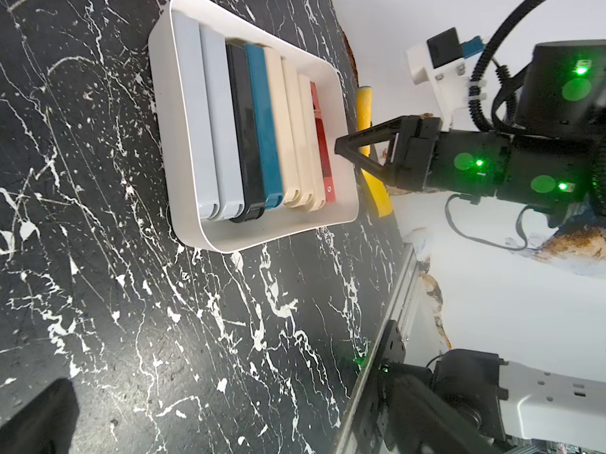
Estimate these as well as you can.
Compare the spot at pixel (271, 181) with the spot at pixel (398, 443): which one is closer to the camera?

That would be the spot at pixel (398, 443).

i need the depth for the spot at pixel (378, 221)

Estimated at 60.9 centimeters.

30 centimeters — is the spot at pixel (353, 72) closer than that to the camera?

no

